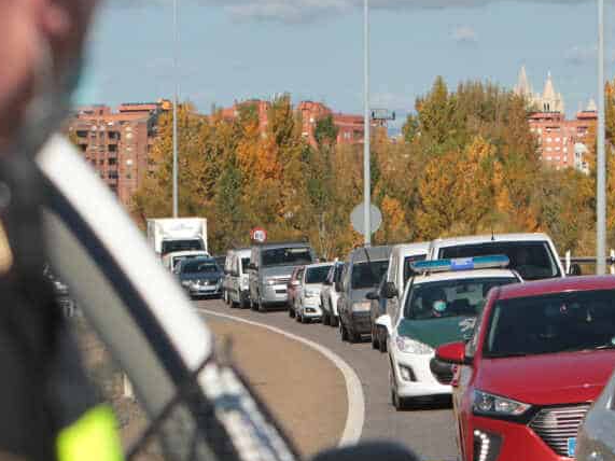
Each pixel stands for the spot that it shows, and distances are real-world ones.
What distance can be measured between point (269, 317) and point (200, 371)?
212ft

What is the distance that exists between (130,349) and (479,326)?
14.5 metres

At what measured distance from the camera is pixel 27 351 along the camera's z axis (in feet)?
4.45

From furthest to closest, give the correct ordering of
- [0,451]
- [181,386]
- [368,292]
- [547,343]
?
[368,292] → [547,343] → [181,386] → [0,451]

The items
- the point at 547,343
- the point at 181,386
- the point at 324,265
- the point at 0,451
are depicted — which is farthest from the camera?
the point at 324,265

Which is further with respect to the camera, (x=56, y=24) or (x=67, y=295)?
(x=67, y=295)

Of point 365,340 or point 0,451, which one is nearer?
point 0,451

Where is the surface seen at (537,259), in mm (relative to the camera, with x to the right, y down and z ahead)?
(3210, 396, 31346)

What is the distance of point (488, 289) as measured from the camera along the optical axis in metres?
27.4

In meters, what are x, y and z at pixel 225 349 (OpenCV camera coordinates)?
(-0.09, 0.13, 2.43)

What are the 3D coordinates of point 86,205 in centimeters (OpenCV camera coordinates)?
(-27, -3, 278)

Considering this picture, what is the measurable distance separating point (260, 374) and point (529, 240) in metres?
5.28

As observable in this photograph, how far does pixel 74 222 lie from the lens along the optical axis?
278 cm

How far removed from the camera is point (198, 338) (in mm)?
2685

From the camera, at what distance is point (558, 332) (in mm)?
16788

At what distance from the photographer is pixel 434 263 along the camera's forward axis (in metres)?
30.8

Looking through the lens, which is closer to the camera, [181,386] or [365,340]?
[181,386]

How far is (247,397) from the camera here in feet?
7.87

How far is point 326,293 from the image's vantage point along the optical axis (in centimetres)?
5800

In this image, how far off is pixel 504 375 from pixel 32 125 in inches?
569

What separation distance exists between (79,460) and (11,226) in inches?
11.4

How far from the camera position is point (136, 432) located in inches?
102

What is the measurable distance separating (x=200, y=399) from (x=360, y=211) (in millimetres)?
63402
